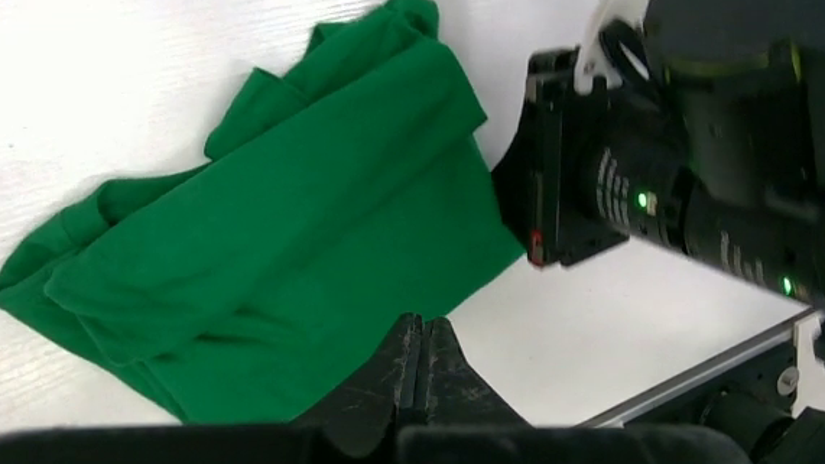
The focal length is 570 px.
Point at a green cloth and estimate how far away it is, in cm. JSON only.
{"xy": [231, 285], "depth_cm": 28.6}
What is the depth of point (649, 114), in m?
0.231
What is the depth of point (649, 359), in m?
0.469
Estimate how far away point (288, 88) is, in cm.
28.8
